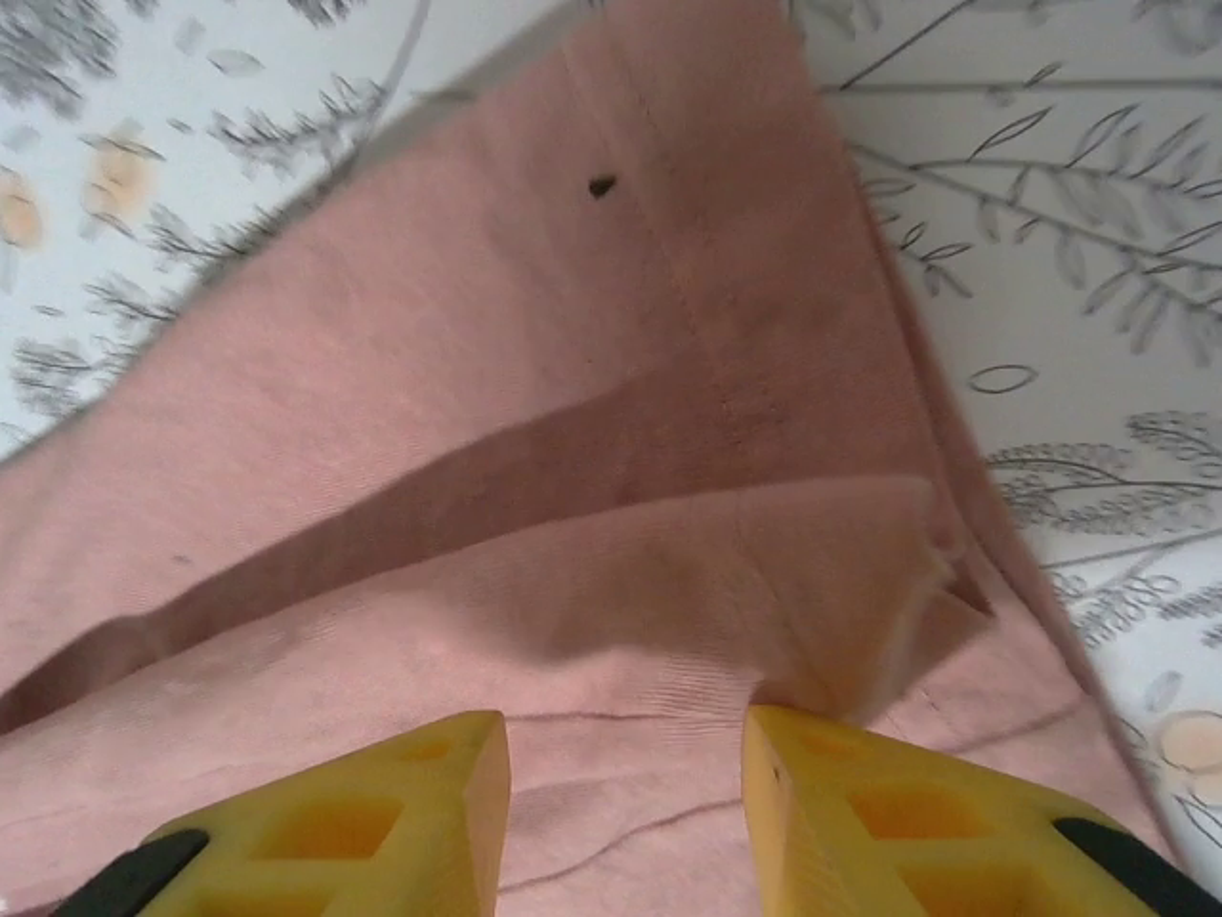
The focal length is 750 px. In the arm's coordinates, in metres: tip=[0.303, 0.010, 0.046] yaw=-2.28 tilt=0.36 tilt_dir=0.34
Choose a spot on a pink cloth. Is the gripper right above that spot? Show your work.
Pink cloth: at (613, 469)
Where the gripper would land: (655, 682)
Error right in the picture ≈ -0.011 m
Error up in the picture ≈ 0.026 m
Picture right, in the arm's axes = (cos(yaw), sin(yaw)) = (cos(-2.28), sin(-2.28)) = (-0.651, -0.759)
Picture up, in the arm's axes = (-sin(yaw), cos(yaw)) = (0.759, -0.651)
Move = error right * picture right + error up * picture up = -0.011 * (-0.651, -0.759) + 0.026 * (0.759, -0.651) = (0.027, -0.009) m
New position = tip + move = (0.303, 0.010) + (0.027, -0.009) = (0.330, 0.001) m
Distance to move = sqrt(0.027^2 + (-0.009)^2) = 0.028 m
Lined up (within 0.02 m)? 0.028 >= 0.02, so no
